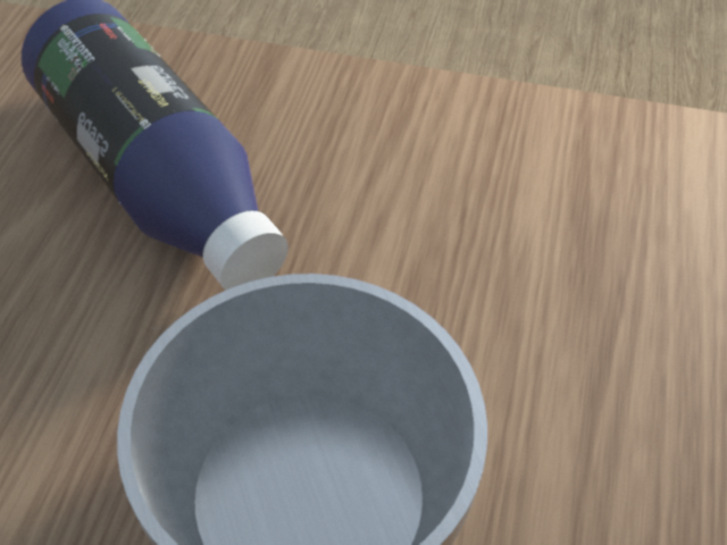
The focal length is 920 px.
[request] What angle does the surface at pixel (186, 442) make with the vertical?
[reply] 23 degrees.
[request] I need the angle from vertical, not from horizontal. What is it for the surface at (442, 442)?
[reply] 18 degrees.
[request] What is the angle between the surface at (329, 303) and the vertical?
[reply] 3 degrees.
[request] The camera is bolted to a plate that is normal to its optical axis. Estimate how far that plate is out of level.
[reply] 38 degrees.
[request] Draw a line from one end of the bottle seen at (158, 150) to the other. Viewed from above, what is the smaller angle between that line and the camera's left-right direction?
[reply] 54 degrees.
